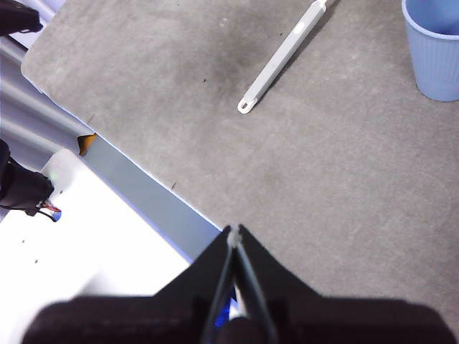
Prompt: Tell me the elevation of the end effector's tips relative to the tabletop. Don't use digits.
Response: Two hundred five millimetres

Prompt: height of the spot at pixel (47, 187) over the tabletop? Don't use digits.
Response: Sixteen millimetres

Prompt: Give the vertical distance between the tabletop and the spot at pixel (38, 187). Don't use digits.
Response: Thirty-one millimetres

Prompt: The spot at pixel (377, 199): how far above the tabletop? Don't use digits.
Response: Zero millimetres

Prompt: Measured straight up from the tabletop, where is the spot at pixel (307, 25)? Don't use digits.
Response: Twenty-three millimetres

